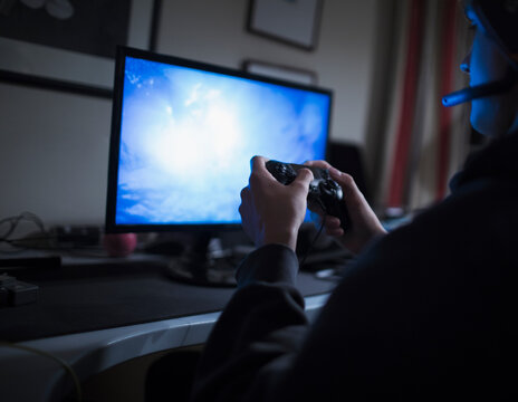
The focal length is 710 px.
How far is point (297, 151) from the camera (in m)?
1.38
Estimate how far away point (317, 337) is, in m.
0.76
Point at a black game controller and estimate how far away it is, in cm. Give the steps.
Position in the image: (317, 188)
Opposite edges: (268, 161), (348, 219)
Apparent size = √((348 - 268)² + (219 - 161)²) = 99 px
Real size ≈ 15.7 cm
Distance = focal length · real size / apparent size = 710 · 15.7 / 99 = 112.6 cm
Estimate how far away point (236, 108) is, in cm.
128.0
